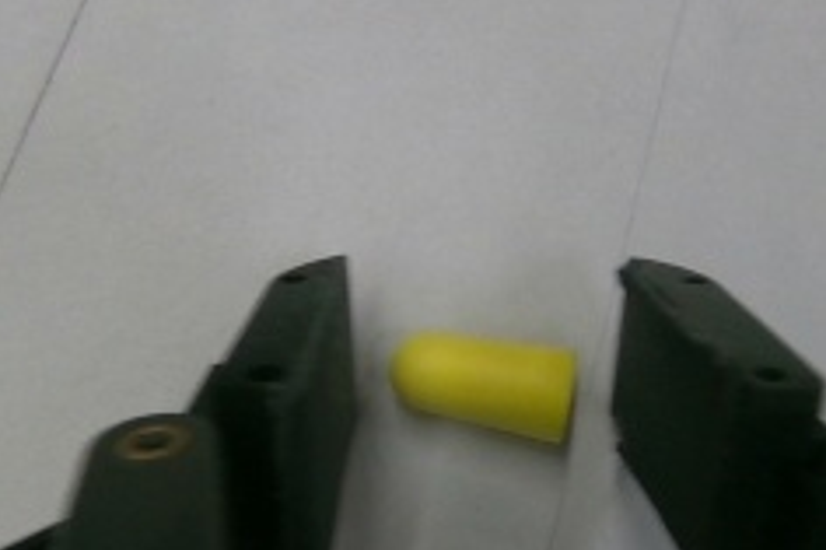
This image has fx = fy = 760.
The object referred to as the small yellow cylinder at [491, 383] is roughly 2.4 cm long.
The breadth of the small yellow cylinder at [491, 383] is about 1.1 cm.
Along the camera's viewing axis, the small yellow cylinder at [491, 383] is 9.9 cm out.
